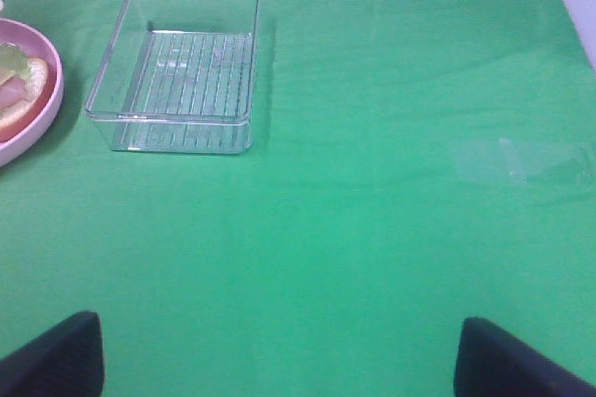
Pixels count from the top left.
- the bacon at (10,92) offset from gripper (L/R): left: 23 centimeters
- tool tip to the bacon at (10,92) along axis: 35 centimeters
